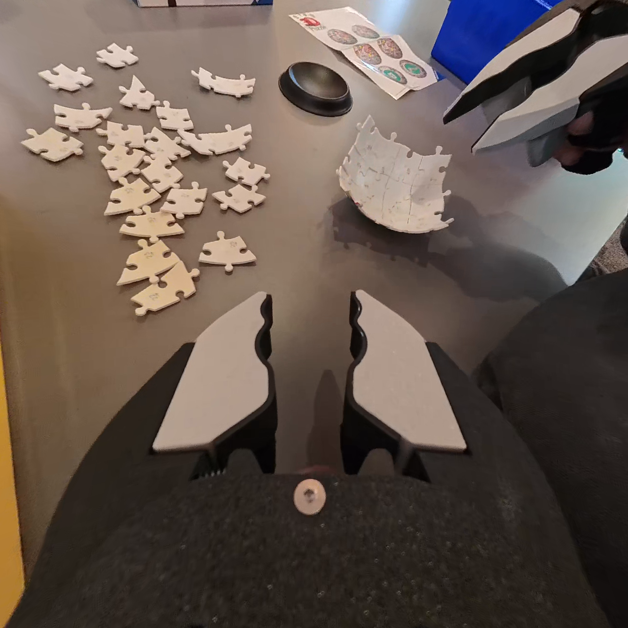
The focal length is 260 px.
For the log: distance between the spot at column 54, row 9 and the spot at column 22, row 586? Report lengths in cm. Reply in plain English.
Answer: The segment joining the spot at column 54, row 9 and the spot at column 22, row 586 has a length of 48 centimeters.
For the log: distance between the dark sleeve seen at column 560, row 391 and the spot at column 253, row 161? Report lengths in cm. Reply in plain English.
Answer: The segment joining the dark sleeve seen at column 560, row 391 and the spot at column 253, row 161 has a length of 30 centimeters.
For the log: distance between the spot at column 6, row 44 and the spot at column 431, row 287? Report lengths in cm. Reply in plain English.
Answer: The segment joining the spot at column 6, row 44 and the spot at column 431, row 287 has a length of 44 centimeters.
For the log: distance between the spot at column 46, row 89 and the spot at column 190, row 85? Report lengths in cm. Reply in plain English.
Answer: The segment joining the spot at column 46, row 89 and the spot at column 190, row 85 has a length of 12 centimeters.
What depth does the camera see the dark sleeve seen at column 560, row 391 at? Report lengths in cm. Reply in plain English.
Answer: The dark sleeve seen at column 560, row 391 sits 18 centimeters from the camera.
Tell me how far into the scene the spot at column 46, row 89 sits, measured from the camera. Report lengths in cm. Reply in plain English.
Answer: From the lens, the spot at column 46, row 89 is about 22 centimeters away.
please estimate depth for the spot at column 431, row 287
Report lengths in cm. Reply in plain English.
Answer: The estimated depth of the spot at column 431, row 287 from the camera is 23 centimeters.
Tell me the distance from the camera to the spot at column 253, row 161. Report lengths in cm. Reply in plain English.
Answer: The spot at column 253, row 161 appears at a camera distance of 25 centimeters.
